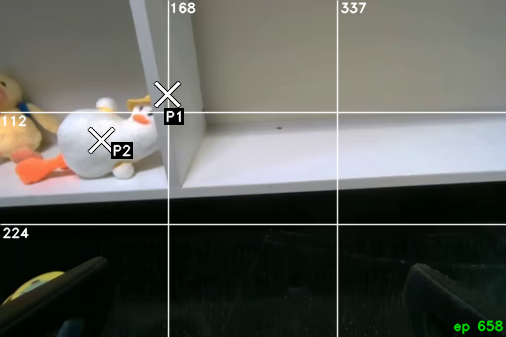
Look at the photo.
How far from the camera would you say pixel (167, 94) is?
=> Approximately 29.4 centimetres.
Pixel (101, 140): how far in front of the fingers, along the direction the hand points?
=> Still 21.7 centimetres.
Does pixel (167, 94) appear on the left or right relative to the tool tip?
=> Should be left.
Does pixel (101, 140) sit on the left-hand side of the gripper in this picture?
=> yep
